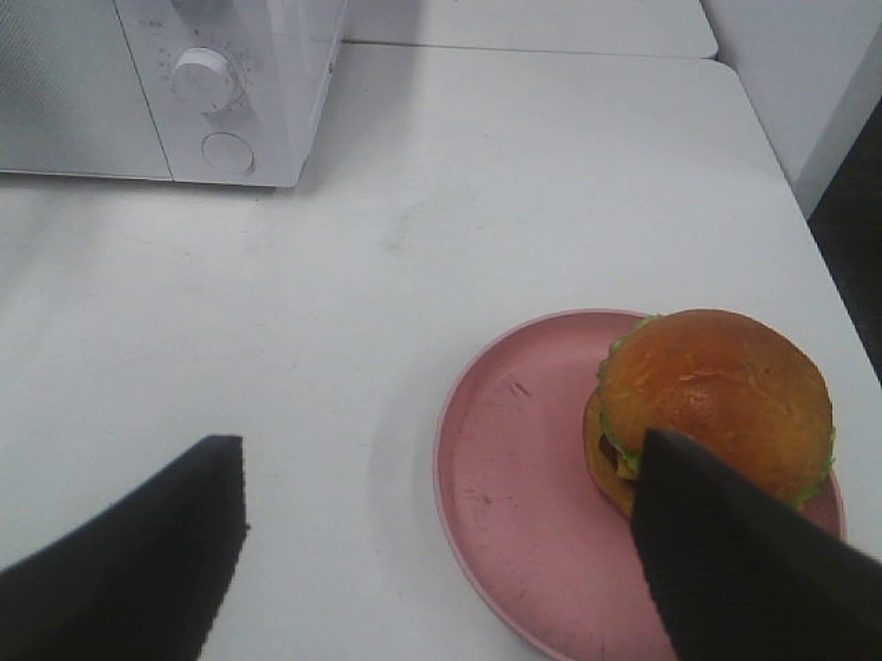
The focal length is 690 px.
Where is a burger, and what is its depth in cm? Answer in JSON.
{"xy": [710, 408], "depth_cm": 28.2}
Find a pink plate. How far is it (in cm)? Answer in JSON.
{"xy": [511, 468], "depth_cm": 37.5}
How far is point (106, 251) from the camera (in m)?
0.491
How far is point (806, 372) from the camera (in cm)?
28.7
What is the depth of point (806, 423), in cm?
27.5
